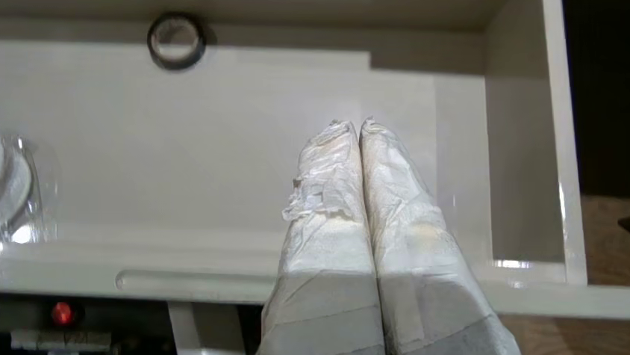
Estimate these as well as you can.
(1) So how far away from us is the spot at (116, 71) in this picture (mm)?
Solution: roughly 534 millimeters
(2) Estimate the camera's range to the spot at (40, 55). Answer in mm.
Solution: roughly 540 millimeters
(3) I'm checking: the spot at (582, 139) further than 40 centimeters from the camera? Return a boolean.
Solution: true
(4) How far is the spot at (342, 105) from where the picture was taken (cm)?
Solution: roughly 52.1 centimeters
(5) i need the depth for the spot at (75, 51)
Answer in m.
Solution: roughly 0.539 meters
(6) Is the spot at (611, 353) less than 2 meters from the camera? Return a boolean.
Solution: true
